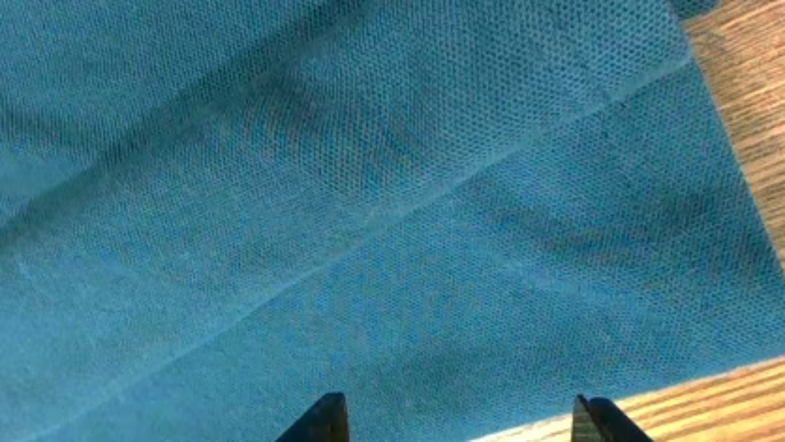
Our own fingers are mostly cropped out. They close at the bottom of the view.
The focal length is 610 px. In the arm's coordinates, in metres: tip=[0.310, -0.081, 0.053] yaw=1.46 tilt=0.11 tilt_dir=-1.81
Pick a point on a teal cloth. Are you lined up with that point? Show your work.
Teal cloth: at (307, 153)
Going straight down, the gripper lands at: (502, 241)
Gap right in the picture ≈ -0.046 m
Gap up in the picture ≈ 0.022 m
Picture right, in the arm's axes = (cos(yaw), sin(yaw)) = (cos(1.46), sin(1.46)) = (0.111, 0.994)
Picture up, in the arm's axes = (-sin(yaw), cos(yaw)) = (-0.994, 0.111)
Move = gap right × picture right + gap up × picture up = -0.046 × (0.111, 0.994) + 0.022 × (-0.994, 0.111) = (-0.027, -0.043) m
Goal = tip + move = (0.310, -0.081) + (-0.027, -0.043) = (0.283, -0.124) m
Length of the move = √((-0.027)² + (-0.043)²) = 0.051 m
Lined up (within 0.02 m)? 0.051 ≥ 0.02, so no
